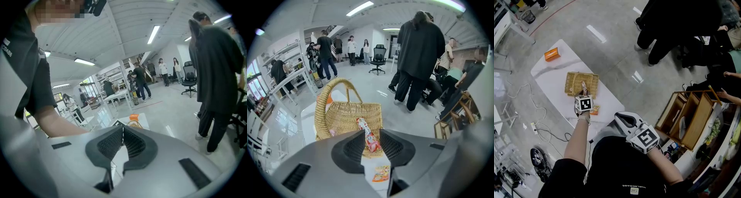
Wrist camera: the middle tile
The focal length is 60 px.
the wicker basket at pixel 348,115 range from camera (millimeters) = 203
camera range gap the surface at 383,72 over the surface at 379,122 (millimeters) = 2165
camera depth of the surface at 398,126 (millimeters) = 808
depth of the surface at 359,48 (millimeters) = 3233
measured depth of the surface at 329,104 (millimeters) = 469
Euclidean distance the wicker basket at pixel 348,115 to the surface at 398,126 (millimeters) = 858
